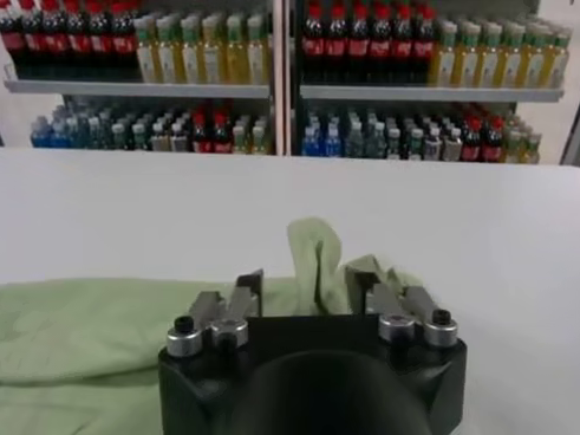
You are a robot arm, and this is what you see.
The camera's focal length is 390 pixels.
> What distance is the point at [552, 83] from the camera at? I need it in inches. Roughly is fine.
49 inches
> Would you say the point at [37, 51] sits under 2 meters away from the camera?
yes
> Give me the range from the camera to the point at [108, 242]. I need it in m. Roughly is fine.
0.39 meters
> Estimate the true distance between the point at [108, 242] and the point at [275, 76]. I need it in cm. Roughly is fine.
94 centimeters
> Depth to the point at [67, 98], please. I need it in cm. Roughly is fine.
170 centimeters
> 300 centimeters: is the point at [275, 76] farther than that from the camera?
no
